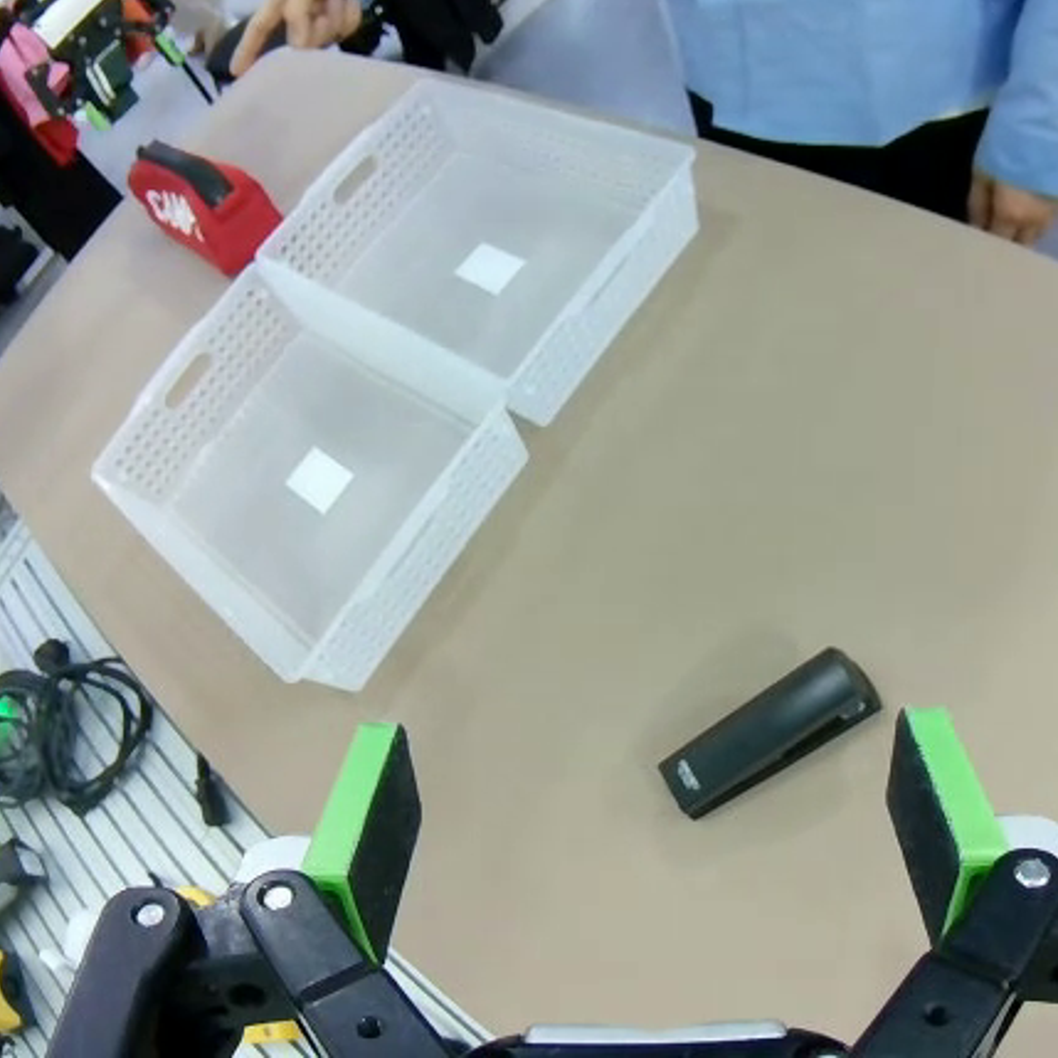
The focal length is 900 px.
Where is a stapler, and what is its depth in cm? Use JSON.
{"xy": [768, 728], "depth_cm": 42.5}
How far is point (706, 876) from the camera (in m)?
0.448
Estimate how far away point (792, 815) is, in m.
0.451
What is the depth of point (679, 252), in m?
0.633
